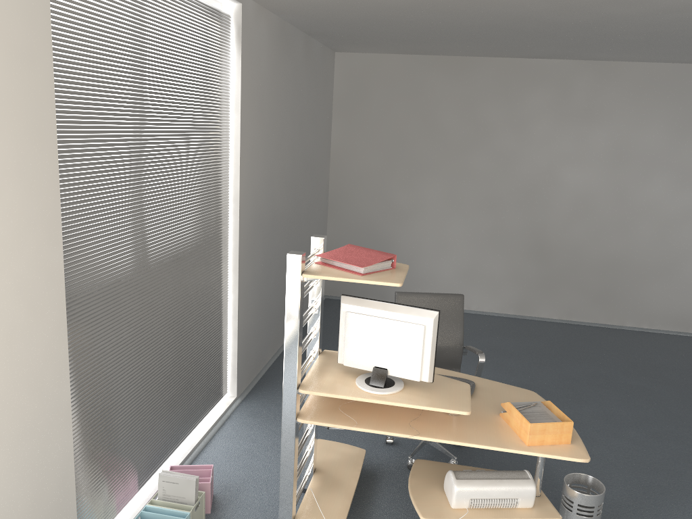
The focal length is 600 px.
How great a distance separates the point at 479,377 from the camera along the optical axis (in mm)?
3597

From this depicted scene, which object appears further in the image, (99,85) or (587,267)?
(587,267)

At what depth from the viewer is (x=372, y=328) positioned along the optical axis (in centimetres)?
301

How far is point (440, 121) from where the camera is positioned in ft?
22.8

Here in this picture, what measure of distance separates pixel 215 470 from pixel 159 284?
1266 mm

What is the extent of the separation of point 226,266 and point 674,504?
3.32 metres

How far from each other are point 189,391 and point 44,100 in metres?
2.26

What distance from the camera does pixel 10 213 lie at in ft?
6.94

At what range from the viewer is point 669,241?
6.77 metres

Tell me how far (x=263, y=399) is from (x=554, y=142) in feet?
14.3

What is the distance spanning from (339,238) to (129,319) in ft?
14.8

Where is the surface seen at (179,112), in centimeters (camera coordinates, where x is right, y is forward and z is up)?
(-96, 346, 85)

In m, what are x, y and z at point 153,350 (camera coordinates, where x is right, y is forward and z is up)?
(-1.10, 3.40, -0.52)

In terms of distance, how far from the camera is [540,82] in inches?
263

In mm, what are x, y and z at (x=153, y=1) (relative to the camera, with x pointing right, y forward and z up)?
(-982, 3061, 1320)

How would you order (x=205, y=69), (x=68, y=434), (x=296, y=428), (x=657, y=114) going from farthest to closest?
1. (x=657, y=114)
2. (x=205, y=69)
3. (x=296, y=428)
4. (x=68, y=434)

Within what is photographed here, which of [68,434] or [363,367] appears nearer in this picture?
[68,434]

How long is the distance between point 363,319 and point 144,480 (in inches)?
64.3

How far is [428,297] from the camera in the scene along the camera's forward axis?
13.7ft

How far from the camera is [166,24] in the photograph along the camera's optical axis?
3.22 metres

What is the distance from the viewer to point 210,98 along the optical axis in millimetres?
3870

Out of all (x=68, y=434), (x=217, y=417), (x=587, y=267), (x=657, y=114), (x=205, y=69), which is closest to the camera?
(x=68, y=434)
